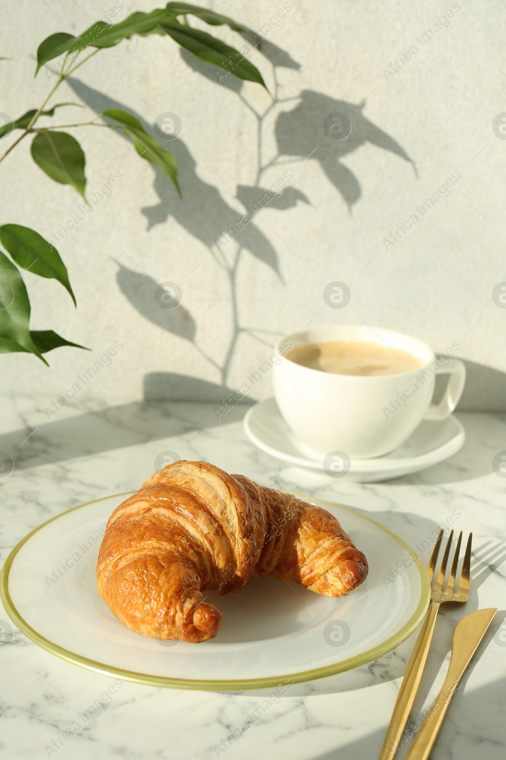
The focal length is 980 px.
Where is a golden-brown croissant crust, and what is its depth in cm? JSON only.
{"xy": [212, 549], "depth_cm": 50.9}
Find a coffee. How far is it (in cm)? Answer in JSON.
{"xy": [355, 359], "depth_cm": 68.0}
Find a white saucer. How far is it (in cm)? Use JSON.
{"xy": [361, 470], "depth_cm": 64.2}
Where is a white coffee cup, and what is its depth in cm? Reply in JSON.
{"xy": [361, 396], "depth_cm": 63.1}
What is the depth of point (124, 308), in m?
0.743
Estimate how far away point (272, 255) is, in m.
0.728
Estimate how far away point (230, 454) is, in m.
0.690
